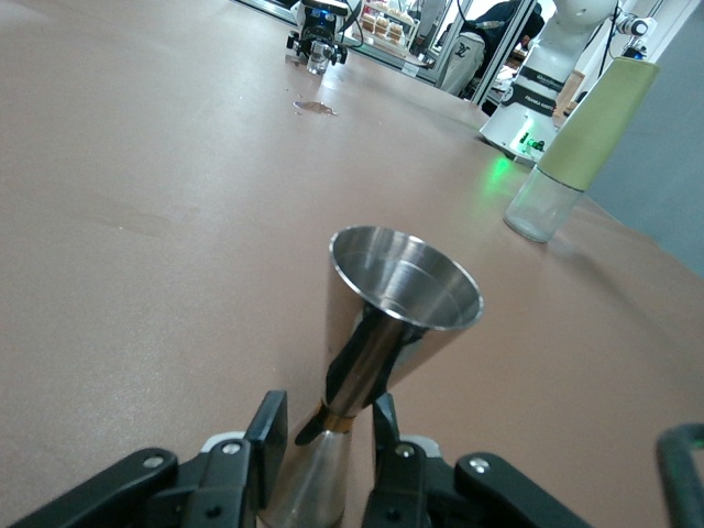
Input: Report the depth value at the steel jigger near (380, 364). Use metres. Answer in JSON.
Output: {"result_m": 0.118}
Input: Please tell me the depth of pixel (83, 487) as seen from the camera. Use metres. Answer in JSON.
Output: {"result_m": 0.099}
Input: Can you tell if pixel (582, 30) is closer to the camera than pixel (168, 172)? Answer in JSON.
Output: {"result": false}
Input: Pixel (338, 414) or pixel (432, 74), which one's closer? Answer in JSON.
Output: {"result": "pixel (338, 414)"}
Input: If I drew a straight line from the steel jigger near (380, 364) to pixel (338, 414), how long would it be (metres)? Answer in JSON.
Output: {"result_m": 0.039}
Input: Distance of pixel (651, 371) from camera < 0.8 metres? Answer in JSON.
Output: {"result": true}
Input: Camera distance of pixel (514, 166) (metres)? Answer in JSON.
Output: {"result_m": 0.970}
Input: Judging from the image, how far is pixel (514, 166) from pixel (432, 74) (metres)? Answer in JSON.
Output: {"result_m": 1.487}
